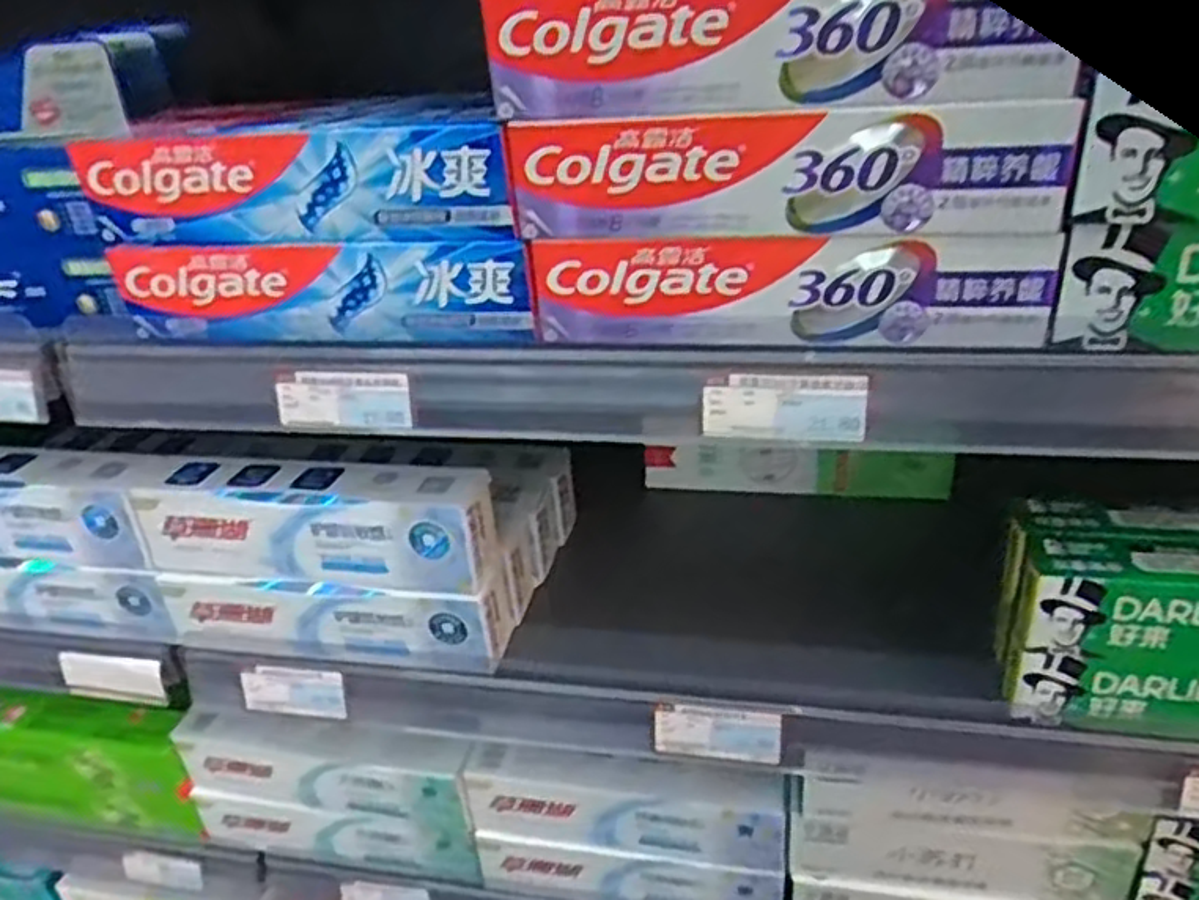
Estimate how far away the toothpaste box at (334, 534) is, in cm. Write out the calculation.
Opposite edges: (133, 511), (497, 534)
True size ≈ 22.8 cm
Size in pixels = √((497 − 133)² + (534 − 511)²) = 365 px
Focal length ≈ 910 px
Distance from the camera = focal length × true size / size in pixels = 910 × 22.8 / 365 = 56.8 cm
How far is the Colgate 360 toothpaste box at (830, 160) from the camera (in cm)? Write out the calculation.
Opposite edges: (508, 171), (1076, 167)
True size ≈ 24.2 cm
Size in pixels = √((1076 − 508)² + (171 − 167)²) = 568 px
Distance from the camera = focal length × true size / size in pixels = 910 × 24.2 / 568 = 38.8 cm
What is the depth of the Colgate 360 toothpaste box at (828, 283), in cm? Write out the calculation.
Opposite edges: (533, 292), (1059, 286)
True size ≈ 24.5 cm
Size in pixels = √((1059 − 533)² + (292 − 286)²) = 526 px
Distance from the camera = focal length × true size / size in pixels = 910 × 24.5 / 526 = 42.4 cm
